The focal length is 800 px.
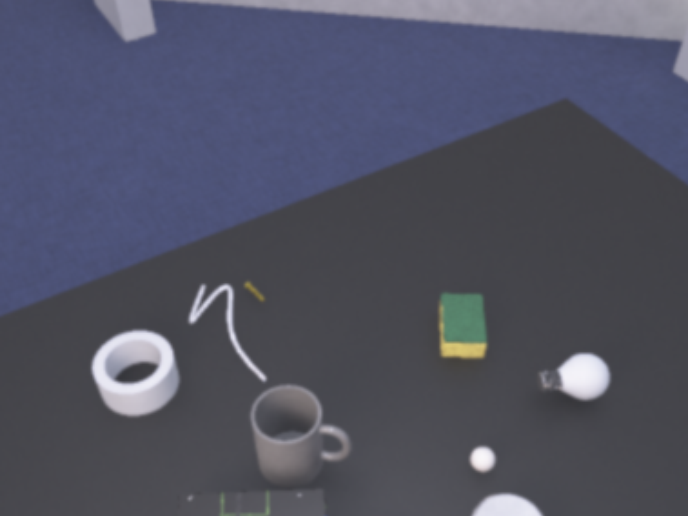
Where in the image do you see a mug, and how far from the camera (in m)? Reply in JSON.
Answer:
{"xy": [291, 422], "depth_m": 1.005}

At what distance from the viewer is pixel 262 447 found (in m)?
0.924

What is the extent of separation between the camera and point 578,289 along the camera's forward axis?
120.1cm

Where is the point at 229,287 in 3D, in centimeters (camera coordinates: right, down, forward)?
(-17.3, 4.6, 120.6)

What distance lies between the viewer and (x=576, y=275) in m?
1.223

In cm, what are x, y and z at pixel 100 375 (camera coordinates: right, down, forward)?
(-31.8, 15.3, 103.4)

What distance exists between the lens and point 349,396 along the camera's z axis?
1.063m

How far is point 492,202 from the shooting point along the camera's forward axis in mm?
1347

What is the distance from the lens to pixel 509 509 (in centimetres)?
90.4

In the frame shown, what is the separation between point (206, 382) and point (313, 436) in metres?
0.231

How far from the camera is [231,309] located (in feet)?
3.869

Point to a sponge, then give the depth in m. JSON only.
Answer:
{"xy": [461, 326], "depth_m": 1.106}

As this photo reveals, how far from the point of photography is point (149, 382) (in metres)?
1.024
